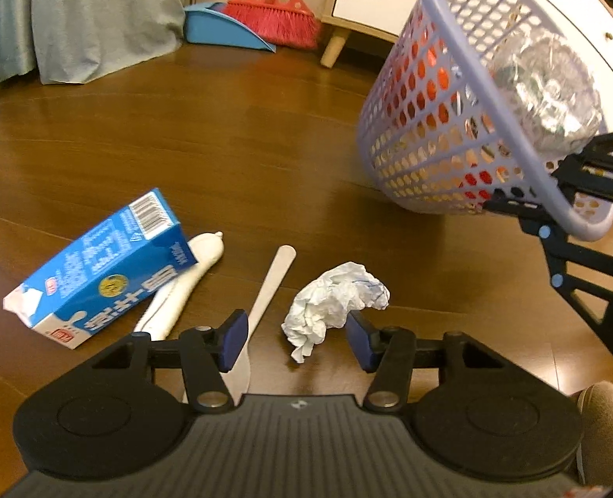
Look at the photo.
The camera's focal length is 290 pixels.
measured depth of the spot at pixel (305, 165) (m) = 0.324
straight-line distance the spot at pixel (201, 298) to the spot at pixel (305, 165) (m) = 0.193
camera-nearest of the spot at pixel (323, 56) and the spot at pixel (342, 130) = spot at pixel (342, 130)
